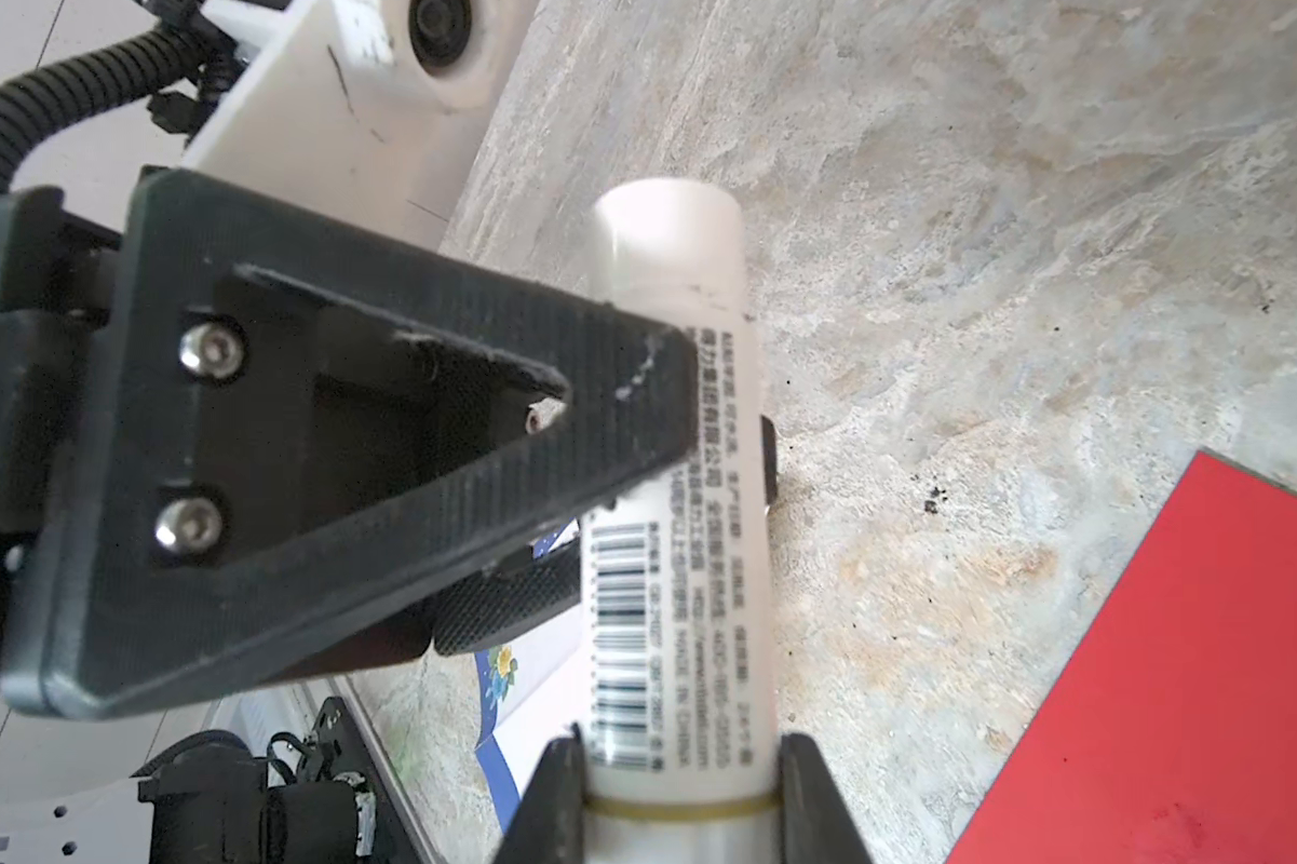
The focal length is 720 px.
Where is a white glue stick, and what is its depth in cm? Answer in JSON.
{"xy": [680, 732], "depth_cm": 8.3}
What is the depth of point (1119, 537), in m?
0.260
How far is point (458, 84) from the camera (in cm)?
15.4
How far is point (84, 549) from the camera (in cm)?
8.8
